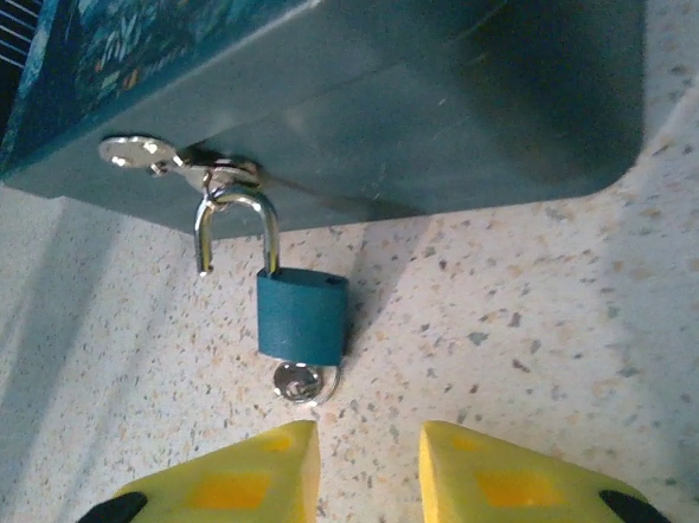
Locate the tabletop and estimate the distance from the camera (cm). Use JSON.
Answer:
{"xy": [550, 339], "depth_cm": 9.7}

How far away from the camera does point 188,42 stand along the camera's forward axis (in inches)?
2.89

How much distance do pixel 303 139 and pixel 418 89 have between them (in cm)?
2.8

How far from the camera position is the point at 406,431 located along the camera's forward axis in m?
0.114

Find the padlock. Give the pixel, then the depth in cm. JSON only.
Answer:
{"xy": [301, 315], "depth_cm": 12.2}

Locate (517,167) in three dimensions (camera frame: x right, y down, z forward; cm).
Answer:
(3.2, -1.8, 8.9)

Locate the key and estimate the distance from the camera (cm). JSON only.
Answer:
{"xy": [297, 382], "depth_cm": 13.5}

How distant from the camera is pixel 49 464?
0.847 feet

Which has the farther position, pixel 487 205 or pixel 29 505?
pixel 29 505

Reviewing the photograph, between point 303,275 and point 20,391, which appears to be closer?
point 303,275

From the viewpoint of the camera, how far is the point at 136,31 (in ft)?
0.300

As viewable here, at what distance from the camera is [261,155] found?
0.100 metres

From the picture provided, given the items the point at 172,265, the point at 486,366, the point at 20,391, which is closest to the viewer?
the point at 486,366

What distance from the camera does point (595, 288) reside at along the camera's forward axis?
0.093 m

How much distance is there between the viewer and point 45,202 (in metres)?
0.397

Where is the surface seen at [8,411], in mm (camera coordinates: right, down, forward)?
(-240, 106, 327)

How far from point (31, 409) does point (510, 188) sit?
33.0 centimetres

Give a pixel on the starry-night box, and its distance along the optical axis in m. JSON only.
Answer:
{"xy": [372, 90], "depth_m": 0.070}

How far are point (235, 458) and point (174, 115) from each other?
60 millimetres

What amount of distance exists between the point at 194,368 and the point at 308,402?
67 mm

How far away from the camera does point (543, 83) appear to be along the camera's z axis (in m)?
0.066
